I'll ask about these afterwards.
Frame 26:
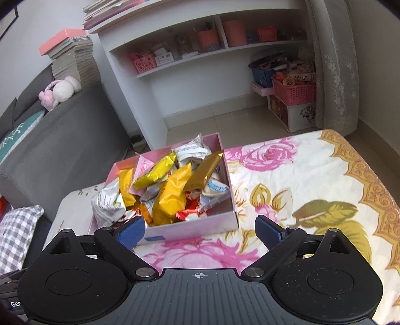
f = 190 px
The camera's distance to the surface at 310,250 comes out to 0.076 m.
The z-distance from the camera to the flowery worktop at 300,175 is 0.289 m.
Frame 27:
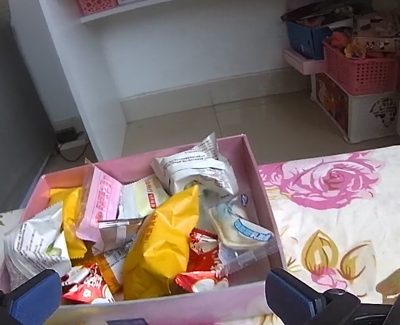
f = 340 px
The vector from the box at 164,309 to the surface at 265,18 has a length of 1.073 m.
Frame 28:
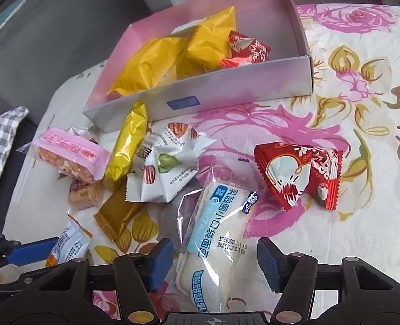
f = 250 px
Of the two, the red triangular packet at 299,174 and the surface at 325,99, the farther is the surface at 325,99.
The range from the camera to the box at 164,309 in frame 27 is 0.228 m.
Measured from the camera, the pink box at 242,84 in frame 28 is 0.212 m away.
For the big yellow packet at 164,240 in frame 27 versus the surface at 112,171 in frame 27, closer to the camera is the big yellow packet at 164,240 in frame 27.
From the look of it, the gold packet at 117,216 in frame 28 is 0.225 m from the camera.
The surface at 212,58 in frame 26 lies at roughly 0.948 m from the camera.
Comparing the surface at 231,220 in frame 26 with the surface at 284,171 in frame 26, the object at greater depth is the surface at 284,171 in frame 26.
